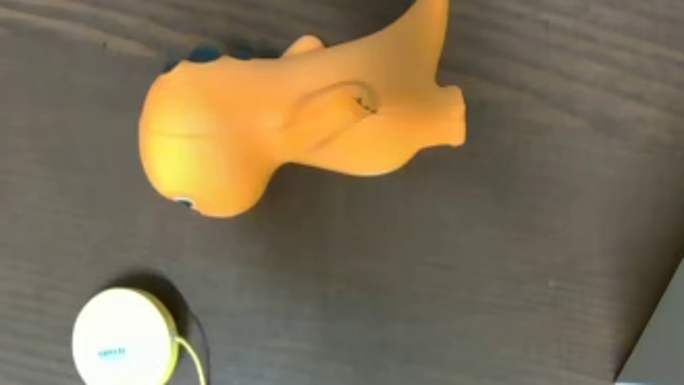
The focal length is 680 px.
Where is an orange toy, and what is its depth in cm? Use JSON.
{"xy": [342, 107], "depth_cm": 25.9}
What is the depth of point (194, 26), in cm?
33.8
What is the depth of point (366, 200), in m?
0.334
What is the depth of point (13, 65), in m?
0.328
